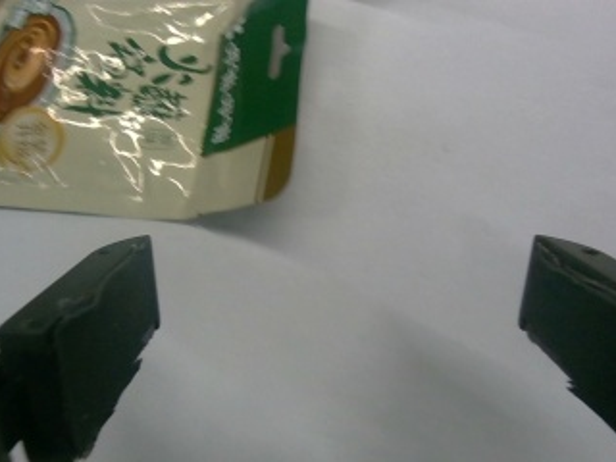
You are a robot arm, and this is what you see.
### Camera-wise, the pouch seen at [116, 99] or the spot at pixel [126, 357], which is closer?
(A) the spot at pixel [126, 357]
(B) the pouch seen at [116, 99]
(A) the spot at pixel [126, 357]

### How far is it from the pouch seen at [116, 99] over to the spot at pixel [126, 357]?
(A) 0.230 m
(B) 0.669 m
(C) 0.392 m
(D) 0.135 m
(D) 0.135 m

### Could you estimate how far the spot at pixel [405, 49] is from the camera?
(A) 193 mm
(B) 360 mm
(A) 193 mm

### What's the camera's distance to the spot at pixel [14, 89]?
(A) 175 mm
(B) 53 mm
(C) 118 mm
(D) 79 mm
(A) 175 mm

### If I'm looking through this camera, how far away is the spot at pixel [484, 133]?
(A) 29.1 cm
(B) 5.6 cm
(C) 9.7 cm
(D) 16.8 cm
(D) 16.8 cm

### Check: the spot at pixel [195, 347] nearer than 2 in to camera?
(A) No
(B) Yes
(A) No

